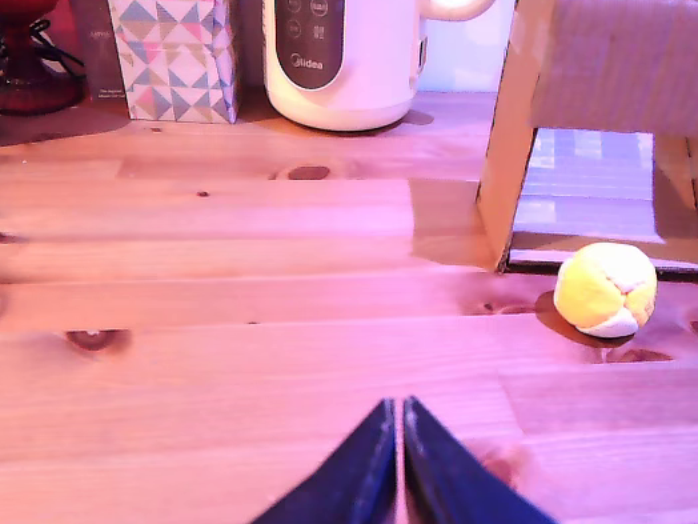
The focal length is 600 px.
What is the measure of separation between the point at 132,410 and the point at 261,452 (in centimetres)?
6.5

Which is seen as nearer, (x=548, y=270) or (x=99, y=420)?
(x=99, y=420)

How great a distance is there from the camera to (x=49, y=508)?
9.36 inches

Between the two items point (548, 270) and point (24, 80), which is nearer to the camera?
point (548, 270)

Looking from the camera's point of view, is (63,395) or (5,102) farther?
(5,102)

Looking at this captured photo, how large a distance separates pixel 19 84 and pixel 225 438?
423mm

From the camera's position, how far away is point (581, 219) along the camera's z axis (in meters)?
0.399

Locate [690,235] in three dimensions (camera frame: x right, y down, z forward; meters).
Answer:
(0.224, -0.017, 0.388)

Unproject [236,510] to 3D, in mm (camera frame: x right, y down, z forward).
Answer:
(-45, 98, 238)

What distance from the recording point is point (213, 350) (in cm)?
31.0

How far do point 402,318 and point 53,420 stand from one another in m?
0.176

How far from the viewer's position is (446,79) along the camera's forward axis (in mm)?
653

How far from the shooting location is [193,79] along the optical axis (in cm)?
52.4

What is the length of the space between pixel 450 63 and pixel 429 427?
593 mm

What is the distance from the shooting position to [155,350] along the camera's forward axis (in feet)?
1.014

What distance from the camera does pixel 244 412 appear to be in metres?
0.277

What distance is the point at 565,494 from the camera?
245 mm
